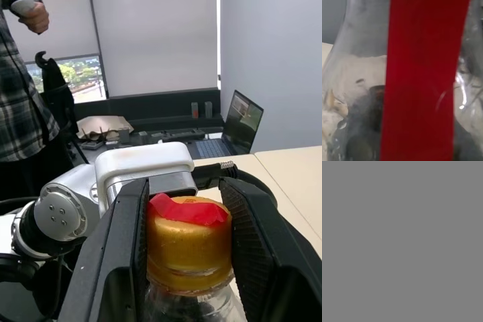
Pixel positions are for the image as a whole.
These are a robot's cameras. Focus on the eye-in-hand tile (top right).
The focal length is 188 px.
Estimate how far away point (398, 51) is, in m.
0.095
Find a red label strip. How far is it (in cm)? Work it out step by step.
Pixel: (423, 86)
Edge pixels: (385, 88), (452, 93)
Span in the image = √((452 − 385)² + (93 − 88)²) = 67 px
Actual span ≈ 3.1 cm
Distance from the camera = focal length × actual span ÷ span in the image = 188 × 3.1 ÷ 67 = 8.7 cm
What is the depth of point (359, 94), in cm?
14.4
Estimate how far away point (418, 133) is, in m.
0.072
